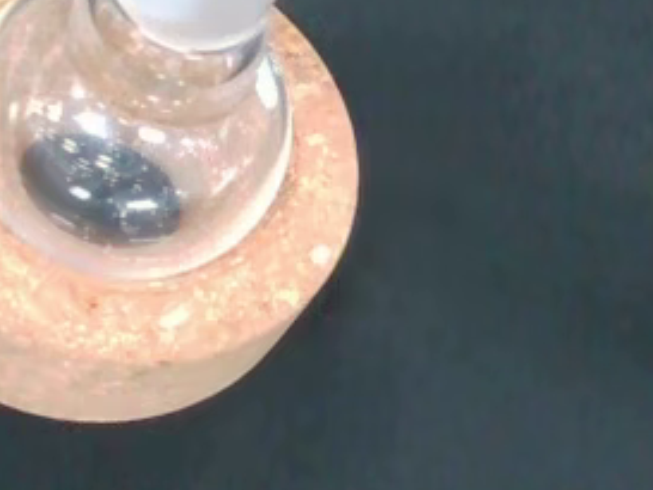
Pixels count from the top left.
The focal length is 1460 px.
Prompt: Give the 3D distance separating point (142, 8) and the flask seen at (149, 127). Report lengths in cm. Answer in JSON.
Response: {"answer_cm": 2.5}

Prompt: Would point (441, 429) be more than 61cm from the camera in this shot? Answer in JSON.
Response: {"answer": false}

Prompt: Of the two, point (596, 374) and point (288, 96), which one is farther back? Answer in JSON.
Response: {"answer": "point (596, 374)"}

